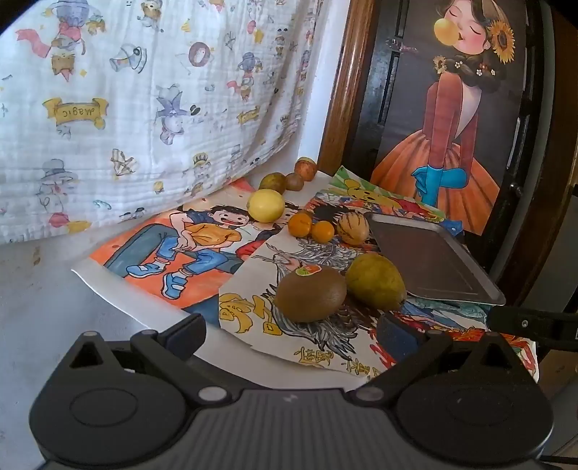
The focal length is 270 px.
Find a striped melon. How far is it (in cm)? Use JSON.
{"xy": [352, 226], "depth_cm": 39.2}
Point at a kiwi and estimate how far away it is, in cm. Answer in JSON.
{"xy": [311, 293], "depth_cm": 21.7}
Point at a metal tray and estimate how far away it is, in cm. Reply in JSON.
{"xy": [436, 268], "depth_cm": 39.7}
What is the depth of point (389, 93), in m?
0.848
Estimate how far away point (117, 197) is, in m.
0.240
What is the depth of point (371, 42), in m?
0.749
